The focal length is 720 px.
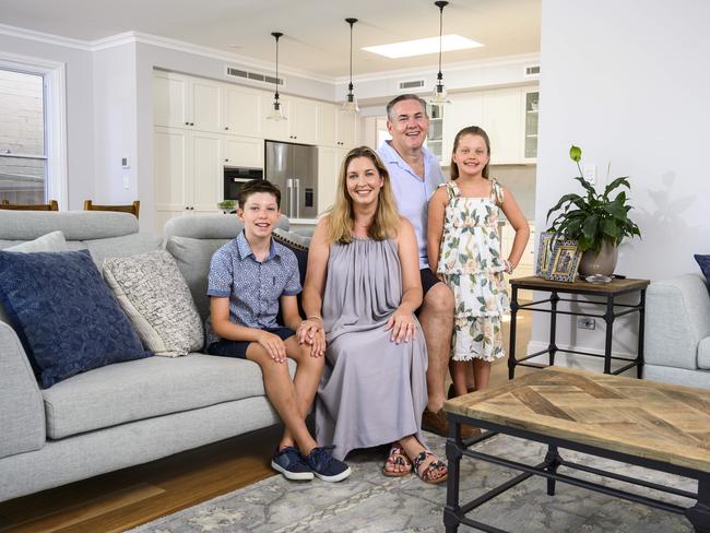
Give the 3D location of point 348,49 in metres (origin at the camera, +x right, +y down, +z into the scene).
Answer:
(-0.06, -2.21, 7.30)

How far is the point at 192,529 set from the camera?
203 centimetres

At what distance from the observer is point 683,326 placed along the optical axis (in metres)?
3.13

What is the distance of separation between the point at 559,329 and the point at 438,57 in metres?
4.23

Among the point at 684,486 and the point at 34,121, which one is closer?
the point at 684,486

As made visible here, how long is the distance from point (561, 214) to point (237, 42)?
4447mm

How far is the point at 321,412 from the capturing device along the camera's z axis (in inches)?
104

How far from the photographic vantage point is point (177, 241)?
297cm

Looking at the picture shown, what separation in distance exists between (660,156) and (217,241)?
2403 mm

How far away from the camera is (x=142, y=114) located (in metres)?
6.96

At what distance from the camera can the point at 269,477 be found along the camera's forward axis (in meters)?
2.48

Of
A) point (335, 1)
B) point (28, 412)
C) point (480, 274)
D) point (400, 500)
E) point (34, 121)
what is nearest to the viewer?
point (28, 412)

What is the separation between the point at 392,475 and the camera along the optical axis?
2492 mm

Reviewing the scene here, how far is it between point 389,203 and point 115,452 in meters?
1.38

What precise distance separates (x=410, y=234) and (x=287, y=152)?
19.2 feet

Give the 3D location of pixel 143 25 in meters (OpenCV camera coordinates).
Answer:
(-1.92, -2.19, 6.52)

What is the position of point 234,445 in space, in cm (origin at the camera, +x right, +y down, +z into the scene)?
(-49, 72, 288)

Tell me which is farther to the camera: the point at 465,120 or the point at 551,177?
the point at 465,120

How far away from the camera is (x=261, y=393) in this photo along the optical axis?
2564 millimetres

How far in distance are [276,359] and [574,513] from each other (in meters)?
1.08

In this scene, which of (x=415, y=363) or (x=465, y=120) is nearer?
(x=415, y=363)

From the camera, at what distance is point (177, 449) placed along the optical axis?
2309 millimetres

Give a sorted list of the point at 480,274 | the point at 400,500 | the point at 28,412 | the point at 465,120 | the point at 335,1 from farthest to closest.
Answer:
1. the point at 465,120
2. the point at 335,1
3. the point at 480,274
4. the point at 400,500
5. the point at 28,412
